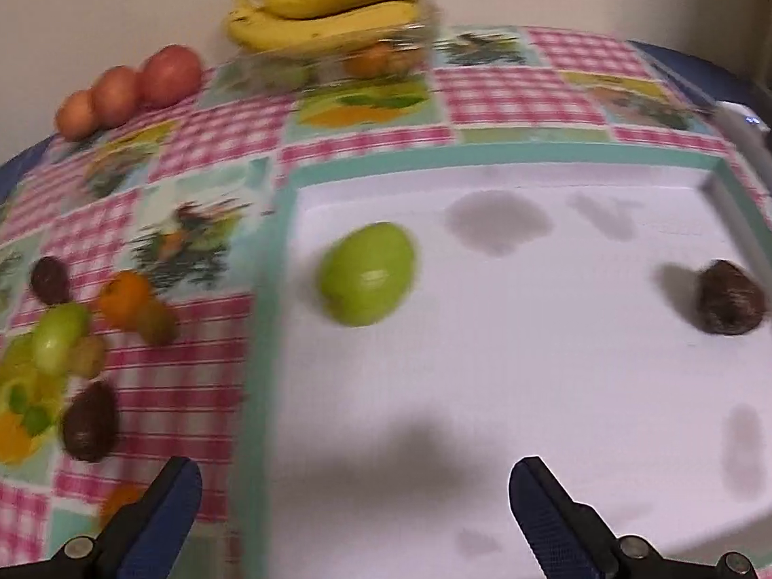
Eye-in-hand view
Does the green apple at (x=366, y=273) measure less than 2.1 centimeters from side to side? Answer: nope
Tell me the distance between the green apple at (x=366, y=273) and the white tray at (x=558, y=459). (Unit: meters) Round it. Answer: 0.11 meters
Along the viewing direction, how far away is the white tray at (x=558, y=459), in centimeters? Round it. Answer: 15 centimeters
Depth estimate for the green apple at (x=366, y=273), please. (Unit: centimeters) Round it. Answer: 17 centimeters
